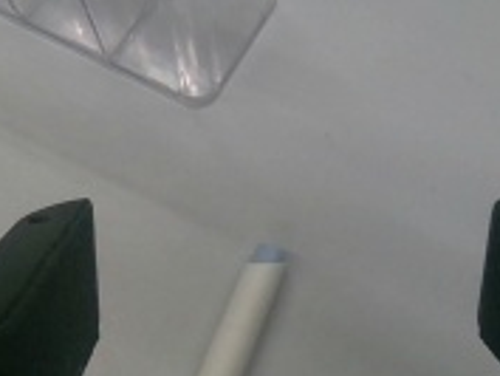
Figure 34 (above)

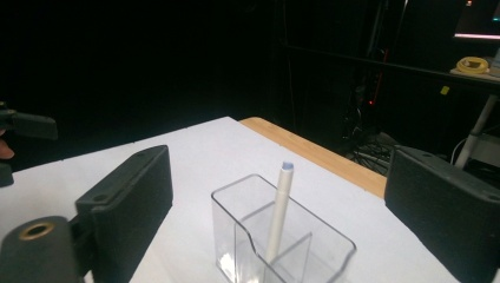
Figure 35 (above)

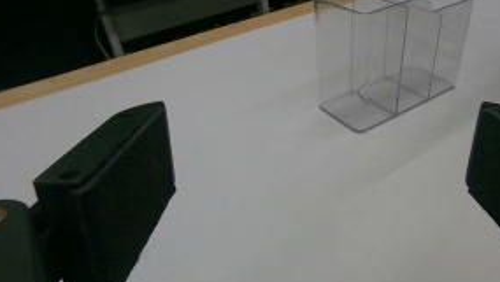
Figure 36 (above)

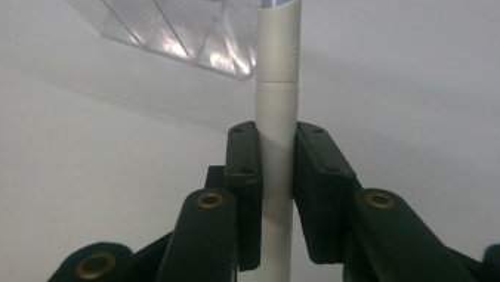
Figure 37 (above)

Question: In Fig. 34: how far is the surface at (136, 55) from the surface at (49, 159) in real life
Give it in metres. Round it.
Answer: approx. 0.05m

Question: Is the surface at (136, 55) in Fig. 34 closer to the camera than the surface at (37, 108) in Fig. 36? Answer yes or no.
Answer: yes

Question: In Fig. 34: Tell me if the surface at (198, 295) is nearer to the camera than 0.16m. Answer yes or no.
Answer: no

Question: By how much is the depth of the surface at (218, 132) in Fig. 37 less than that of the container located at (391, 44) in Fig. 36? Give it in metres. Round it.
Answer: 0.06m

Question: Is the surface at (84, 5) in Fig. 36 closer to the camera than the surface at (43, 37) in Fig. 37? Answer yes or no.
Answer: no

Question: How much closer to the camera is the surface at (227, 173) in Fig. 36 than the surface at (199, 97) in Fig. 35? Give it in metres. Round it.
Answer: 0.74m

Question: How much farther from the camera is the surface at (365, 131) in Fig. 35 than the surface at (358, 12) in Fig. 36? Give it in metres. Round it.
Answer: 1.83m

